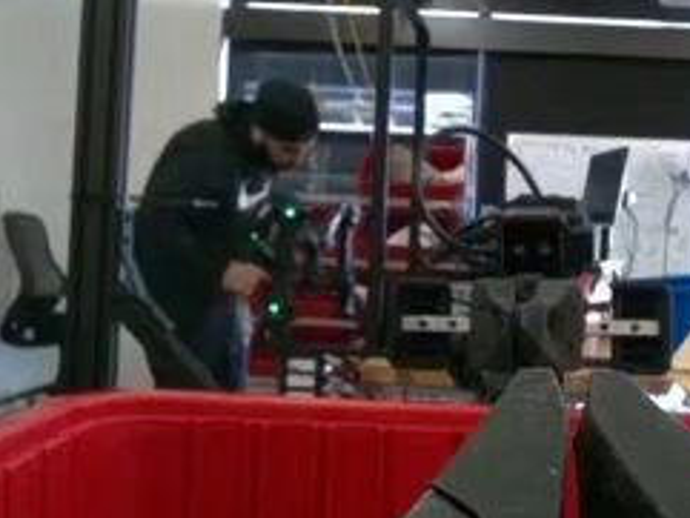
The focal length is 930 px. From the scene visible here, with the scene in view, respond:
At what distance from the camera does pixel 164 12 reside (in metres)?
5.326

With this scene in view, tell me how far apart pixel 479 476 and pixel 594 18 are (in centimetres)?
549.9

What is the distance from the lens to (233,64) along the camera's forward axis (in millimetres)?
5501

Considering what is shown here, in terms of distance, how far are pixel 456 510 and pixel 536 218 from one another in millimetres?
576

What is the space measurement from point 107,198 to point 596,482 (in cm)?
75.6

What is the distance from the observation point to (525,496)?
0.238 feet

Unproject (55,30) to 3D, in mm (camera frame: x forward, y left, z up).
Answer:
(5323, 1524, 1233)

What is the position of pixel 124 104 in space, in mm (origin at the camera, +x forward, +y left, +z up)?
(815, 179, 129)

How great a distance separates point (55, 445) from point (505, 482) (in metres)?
0.311

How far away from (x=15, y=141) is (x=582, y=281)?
15.968 feet

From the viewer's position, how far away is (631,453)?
79 millimetres

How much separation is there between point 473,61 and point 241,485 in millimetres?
5214

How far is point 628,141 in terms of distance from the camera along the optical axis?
5.160m

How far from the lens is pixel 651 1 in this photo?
514.6cm

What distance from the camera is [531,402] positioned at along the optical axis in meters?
0.092

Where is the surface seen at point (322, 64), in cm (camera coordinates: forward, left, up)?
(540.9, 11.0, 110.7)

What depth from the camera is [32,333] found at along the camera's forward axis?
5409 mm

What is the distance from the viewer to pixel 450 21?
5371 mm
